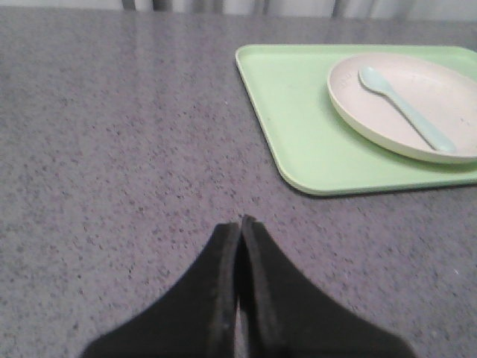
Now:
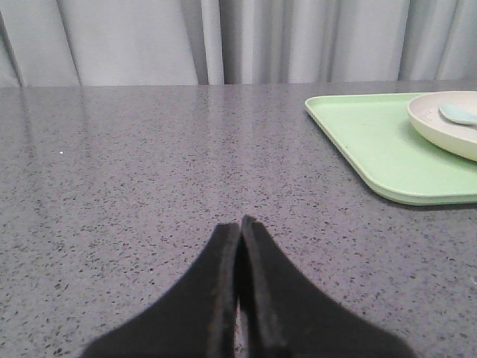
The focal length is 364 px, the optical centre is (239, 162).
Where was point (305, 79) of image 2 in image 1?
[241, 8]
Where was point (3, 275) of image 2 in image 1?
out of view
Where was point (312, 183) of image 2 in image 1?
[232, 166]
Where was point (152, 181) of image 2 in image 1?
[75, 163]
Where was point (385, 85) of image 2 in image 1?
[319, 23]
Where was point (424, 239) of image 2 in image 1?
[317, 232]
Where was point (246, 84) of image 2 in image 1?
[177, 13]
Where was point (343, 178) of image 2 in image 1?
[260, 159]
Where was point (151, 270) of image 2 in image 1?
[79, 277]
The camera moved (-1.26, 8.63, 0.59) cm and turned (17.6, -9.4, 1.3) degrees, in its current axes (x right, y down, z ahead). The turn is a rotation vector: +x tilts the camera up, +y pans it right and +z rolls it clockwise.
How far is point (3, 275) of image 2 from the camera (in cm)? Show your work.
Same point in image 1: out of view, so can't triangulate
Depth ≈ 21.4 cm
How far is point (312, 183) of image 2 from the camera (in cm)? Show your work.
Same point in image 1: (232, 166)
Lens distortion: small
With the camera's turn undone = (232, 166) rotated by (-17.6, 9.4, -1.3) degrees = (295, 282)
Shift in y = 282 − 183 = 99 px
Pixels from centre = 282 − 162 = 120 px
Depth = (focal length × move down − pixels from centre × move ahead) / shift = (364 × 8.63 − 120 × 0.59) / 99 = (3141.32 − 70.8) / 99 = 3070.52 / 99 = 31.0 cm
